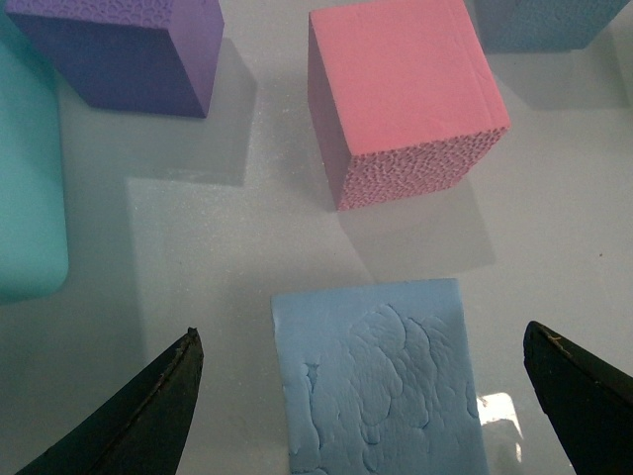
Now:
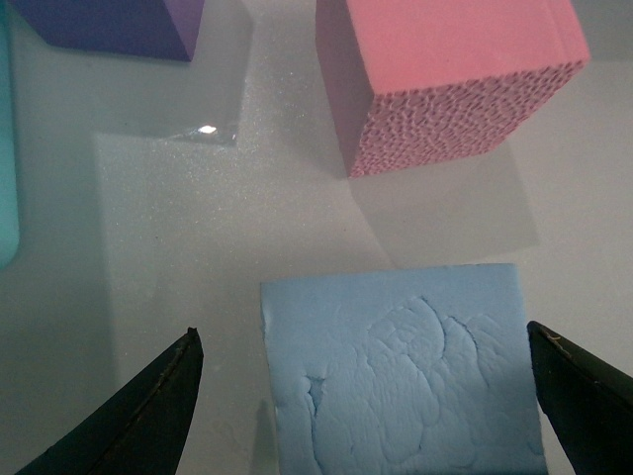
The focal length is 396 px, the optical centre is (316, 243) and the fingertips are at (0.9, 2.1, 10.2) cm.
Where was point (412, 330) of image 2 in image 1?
[381, 329]
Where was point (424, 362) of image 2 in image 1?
[391, 352]
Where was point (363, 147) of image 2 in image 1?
[347, 190]
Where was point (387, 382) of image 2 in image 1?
[364, 367]
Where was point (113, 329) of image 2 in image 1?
[144, 338]
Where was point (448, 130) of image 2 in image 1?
[413, 174]
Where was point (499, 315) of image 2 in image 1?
[445, 316]
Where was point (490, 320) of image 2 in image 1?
[438, 320]
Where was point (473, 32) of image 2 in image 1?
[424, 107]
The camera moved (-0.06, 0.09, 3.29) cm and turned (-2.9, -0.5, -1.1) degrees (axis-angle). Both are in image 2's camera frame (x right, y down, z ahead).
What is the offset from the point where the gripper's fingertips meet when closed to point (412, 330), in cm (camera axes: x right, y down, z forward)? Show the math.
Same point in image 1: (381, 329)
Lens distortion: small
Corrected for the turn = (381, 329) rotated by (2.9, 0.5, 1.1) degrees = (382, 310)
Shift in x = 382 - 412 = -30 px
Pixels from centre = 382 - 316 = 66 px
Depth = (focal length * move right - pixels from centre * move ahead) / shift = (396 * (-0.06) - 66 * 3.29) / (-30) = (-23.76 - 217.14) / (-30) = -240.9 / (-30) = 8.0 cm
Right of the camera = (x - centre x) * depth / focal length = (412 - 316) * 8.0 / 396 = 1.9 cm
Down from the camera = (y - centre y) * depth / focal length = (330 - 243) * 8.0 / 396 = 1.8 cm
Offset = (right, down, depth) - fingertips = (1.9, 1.8, 8.0) - (0.9, 2.1, 10.2) = (1.0, -0.3, -2.2) cm
If I closed now, would that point be between the fingertips? maybe
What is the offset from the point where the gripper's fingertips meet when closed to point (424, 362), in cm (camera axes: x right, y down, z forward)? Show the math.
Same point in image 1: (391, 352)
Lens distortion: small
Corrected for the turn = (391, 352) rotated by (2.9, 0.5, 1.1) degrees = (392, 332)
Shift in x = 392 - 424 = -32 px
Pixels from centre = 392 - 316 = 76 px
Depth = (focal length * move right - pixels from centre * move ahead) / shift = (396 * (-0.06) - 76 * 3.29) / (-32) = (-23.76 - 250.04) / (-32) = -273.8 / (-32) = 8.6 cm
Right of the camera = (x - centre x) * depth / focal length = (424 - 316) * 8.6 / 396 = 2.3 cm
Down from the camera = (y - centre y) * depth / focal length = (362 - 243) * 8.6 / 396 = 2.6 cm
Offset = (right, down, depth) - fingertips = (2.3, 2.6, 8.6) - (0.9, 2.1, 10.2) = (1.4, 0.5, -1.6) cm
If I closed now, would that point be between the fingertips? yes
